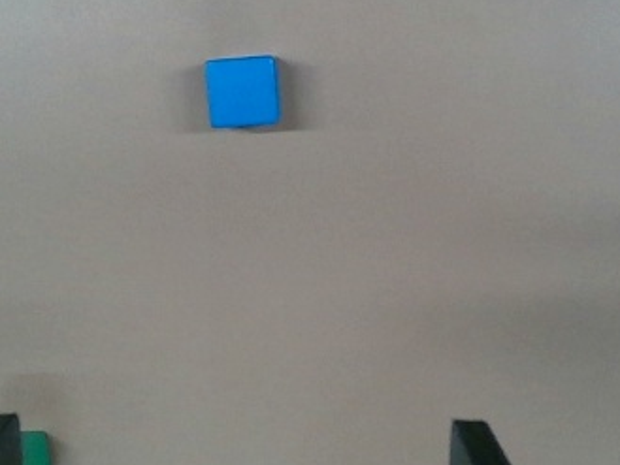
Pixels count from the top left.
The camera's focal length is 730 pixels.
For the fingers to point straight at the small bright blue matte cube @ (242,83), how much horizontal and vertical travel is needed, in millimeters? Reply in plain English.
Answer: To point right at the small bright blue matte cube @ (242,83), I need to shift 21 millimetres left and 81 millimetres up.
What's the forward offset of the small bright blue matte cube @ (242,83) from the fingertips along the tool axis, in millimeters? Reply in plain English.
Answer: Along the gripper's pointing direction, the small bright blue matte cube @ (242,83) lies ahead of the fingertips by 372 millimetres.
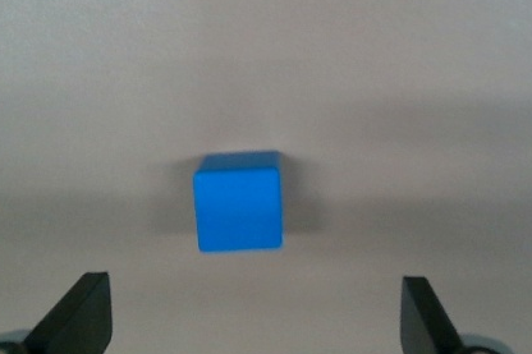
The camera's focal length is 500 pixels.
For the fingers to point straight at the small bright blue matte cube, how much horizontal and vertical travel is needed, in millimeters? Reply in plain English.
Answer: To point right at the small bright blue matte cube, I need to shift 20 millimetres left and 1 millimetre up.
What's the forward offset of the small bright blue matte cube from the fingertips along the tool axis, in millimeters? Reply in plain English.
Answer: Along the gripper's pointing direction, the small bright blue matte cube lies ahead of the fingertips by 122 millimetres.
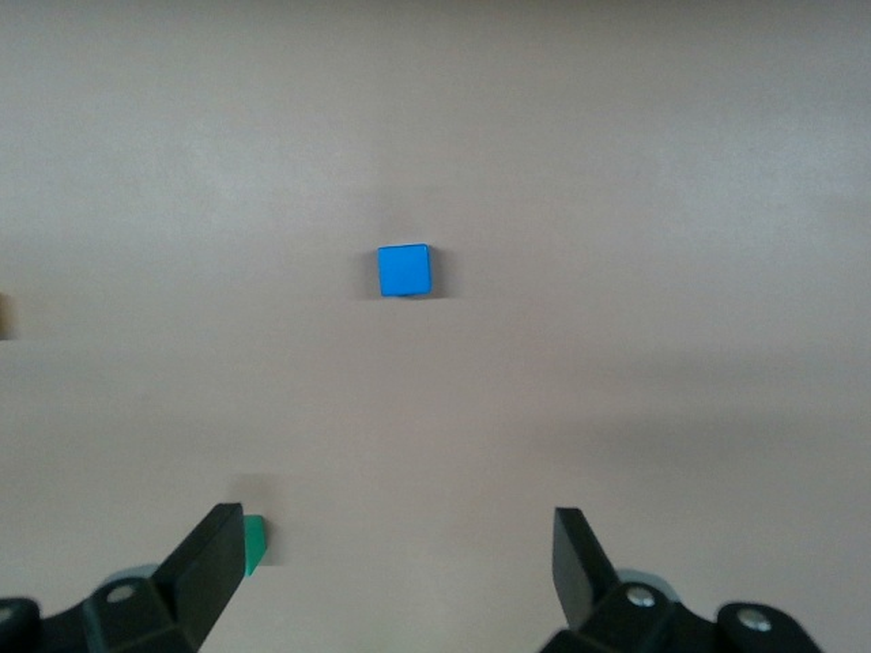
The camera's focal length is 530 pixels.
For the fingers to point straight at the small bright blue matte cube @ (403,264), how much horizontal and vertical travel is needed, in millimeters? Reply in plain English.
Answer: To point right at the small bright blue matte cube @ (403,264), I need to shift 21 millimetres left and 81 millimetres up.
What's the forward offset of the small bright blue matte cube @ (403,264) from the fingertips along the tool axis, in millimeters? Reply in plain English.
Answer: Along the gripper's pointing direction, the small bright blue matte cube @ (403,264) lies ahead of the fingertips by 372 millimetres.
